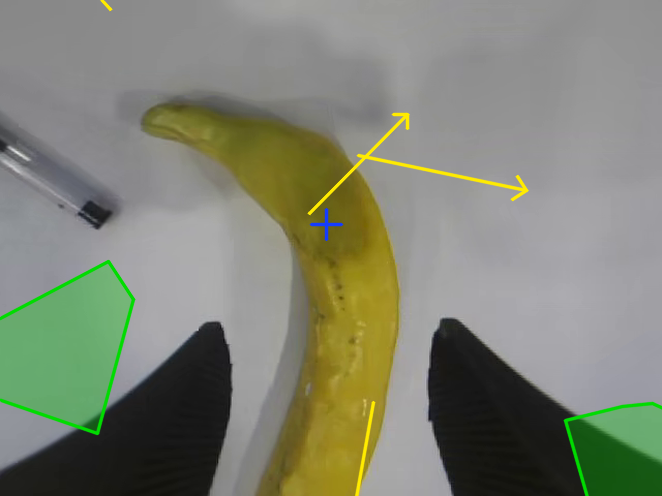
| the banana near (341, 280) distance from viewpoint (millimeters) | 168 |
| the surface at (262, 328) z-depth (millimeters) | 203 |
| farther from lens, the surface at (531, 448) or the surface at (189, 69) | surface at (189, 69) |
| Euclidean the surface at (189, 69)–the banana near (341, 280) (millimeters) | 93 |
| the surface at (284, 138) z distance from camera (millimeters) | 169 |
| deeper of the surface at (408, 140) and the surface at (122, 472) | surface at (408, 140) |
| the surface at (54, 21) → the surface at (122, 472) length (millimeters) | 161 |
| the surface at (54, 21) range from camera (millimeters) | 172 |
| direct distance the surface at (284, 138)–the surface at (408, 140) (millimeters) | 58 |
